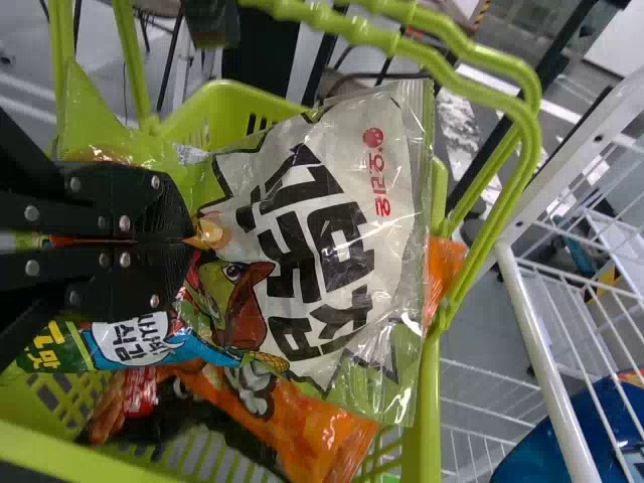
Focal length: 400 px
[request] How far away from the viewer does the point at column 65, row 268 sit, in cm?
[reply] 10.6
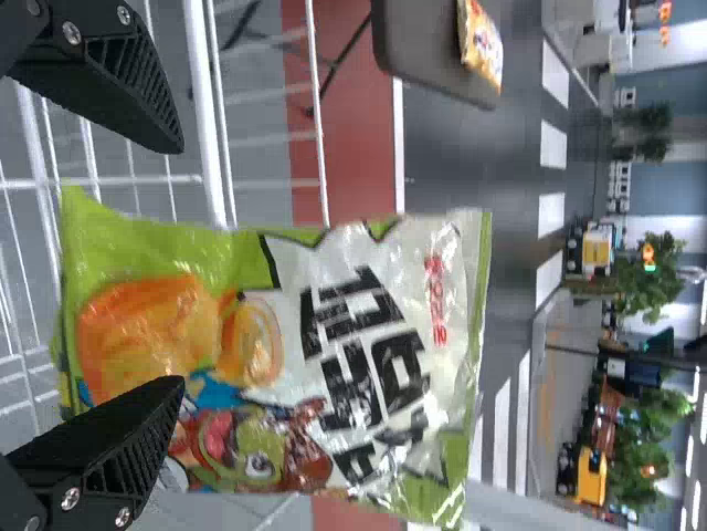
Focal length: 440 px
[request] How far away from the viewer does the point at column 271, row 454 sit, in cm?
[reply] 20.0
